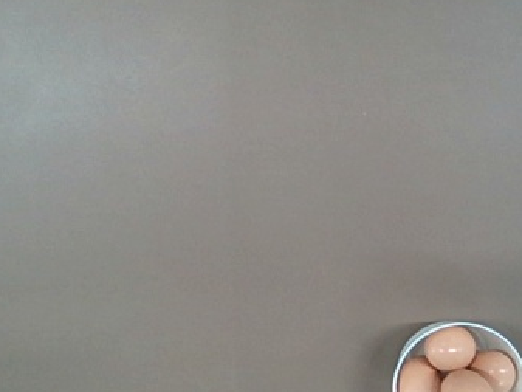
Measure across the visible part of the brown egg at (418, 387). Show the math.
Real size ≈ 3.6 cm
Endpoints: (398, 387), (440, 387)
Size in pixels = 440 - 398 = 42 px
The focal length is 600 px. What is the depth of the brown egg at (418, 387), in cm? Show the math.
Depth = focal length * real size / size in pixels = 600 * 3.6 / 42 = 51.4 cm
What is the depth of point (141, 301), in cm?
56.8
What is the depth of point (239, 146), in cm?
55.0
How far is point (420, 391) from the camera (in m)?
0.523
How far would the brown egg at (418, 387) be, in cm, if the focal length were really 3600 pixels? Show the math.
Depth = focal length * real size / size in pixels = 3600 * 3.6 / 42 = 308.6 cm
